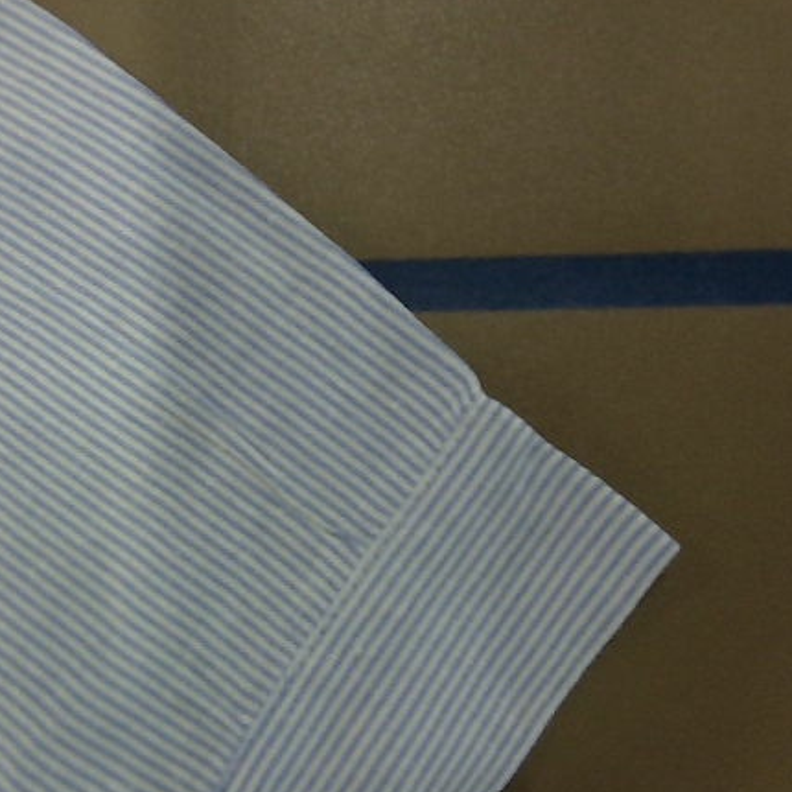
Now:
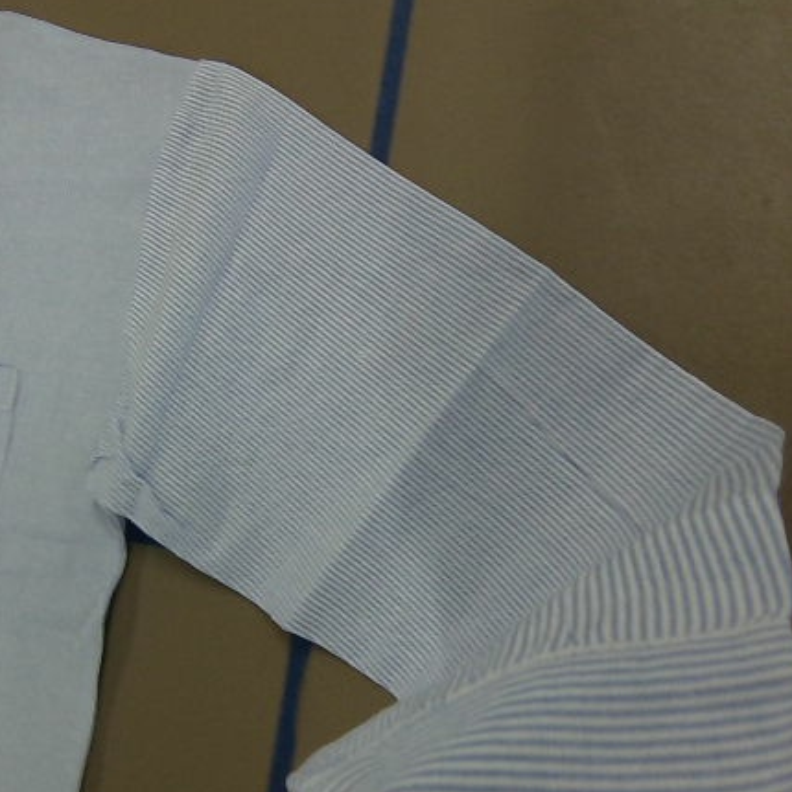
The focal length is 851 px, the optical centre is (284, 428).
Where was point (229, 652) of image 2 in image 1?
out of view
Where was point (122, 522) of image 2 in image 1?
out of view
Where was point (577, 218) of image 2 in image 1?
out of view
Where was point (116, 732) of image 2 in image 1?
out of view
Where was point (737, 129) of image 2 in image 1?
out of view
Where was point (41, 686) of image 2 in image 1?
out of view
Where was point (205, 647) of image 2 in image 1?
out of view
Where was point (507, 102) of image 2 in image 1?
out of view
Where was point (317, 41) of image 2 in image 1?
out of view
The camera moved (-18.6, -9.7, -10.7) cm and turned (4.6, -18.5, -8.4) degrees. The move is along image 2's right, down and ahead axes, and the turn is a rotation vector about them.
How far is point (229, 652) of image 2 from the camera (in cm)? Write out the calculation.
In image 1: out of view, so can't triangulate
Depth ≈ 37.4 cm
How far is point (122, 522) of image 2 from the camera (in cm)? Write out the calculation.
In image 1: out of view, so can't triangulate
Depth ≈ 40.5 cm
